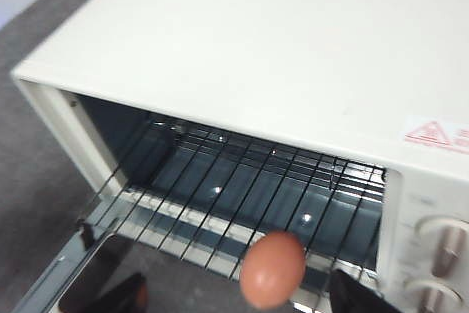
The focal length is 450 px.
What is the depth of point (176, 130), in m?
0.51
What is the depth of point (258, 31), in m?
0.32
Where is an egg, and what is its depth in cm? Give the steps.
Location: (272, 273)
Edges: (245, 297), (299, 243)
Size in the image = √((299 − 245)² + (297 − 243)²) = 76 px
Real size ≈ 5.8 cm
Distance from the camera = focal length × real size ÷ size in the image = 450 × 5.8 ÷ 76 = 34.3 cm
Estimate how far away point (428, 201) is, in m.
0.24
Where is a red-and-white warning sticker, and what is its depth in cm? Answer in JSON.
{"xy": [427, 131], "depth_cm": 23.5}
